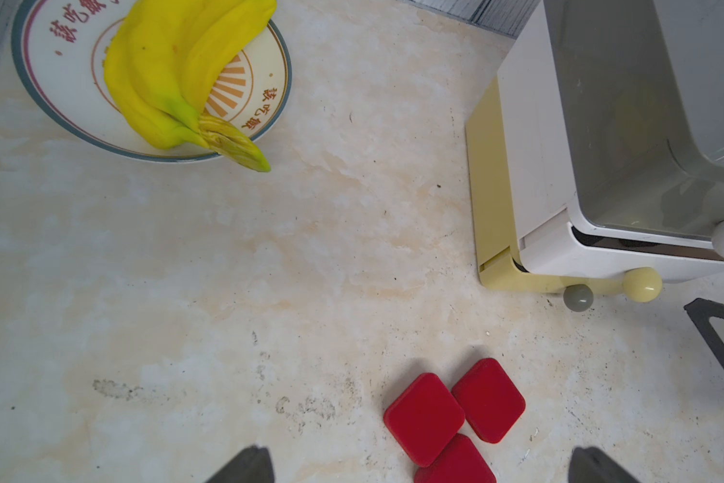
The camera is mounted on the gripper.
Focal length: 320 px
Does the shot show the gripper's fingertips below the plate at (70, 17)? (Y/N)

Y.

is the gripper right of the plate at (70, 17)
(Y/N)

Y.

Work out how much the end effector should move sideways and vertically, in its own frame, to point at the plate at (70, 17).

28.5 cm to the left and 14.4 cm up.

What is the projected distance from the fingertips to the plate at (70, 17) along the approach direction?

27.0 cm.

